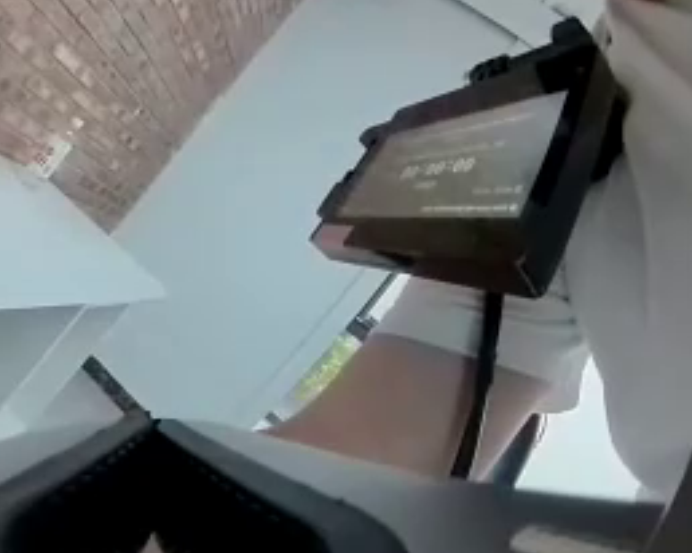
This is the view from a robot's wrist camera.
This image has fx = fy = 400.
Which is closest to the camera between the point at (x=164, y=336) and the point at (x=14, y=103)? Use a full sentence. Of the point at (x=164, y=336) and the point at (x=14, y=103), the one in front from the camera's view is the point at (x=14, y=103).
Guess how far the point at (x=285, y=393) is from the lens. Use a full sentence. From the viewpoint of this photo, the point at (x=285, y=393) is 1.98 m away.
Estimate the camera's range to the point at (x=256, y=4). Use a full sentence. The camera is separated from the point at (x=256, y=4) by 1.61 m.
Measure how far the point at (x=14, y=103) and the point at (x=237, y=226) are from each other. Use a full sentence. The 3D distance between the point at (x=14, y=103) and the point at (x=237, y=226) comes to 1.24 m.
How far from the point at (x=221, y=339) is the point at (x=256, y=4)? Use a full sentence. The real-world distance between the point at (x=256, y=4) and the point at (x=221, y=339) is approximately 1.61 m.
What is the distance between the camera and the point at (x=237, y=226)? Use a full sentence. Relative to the camera, the point at (x=237, y=226) sits at a depth of 1.94 m.
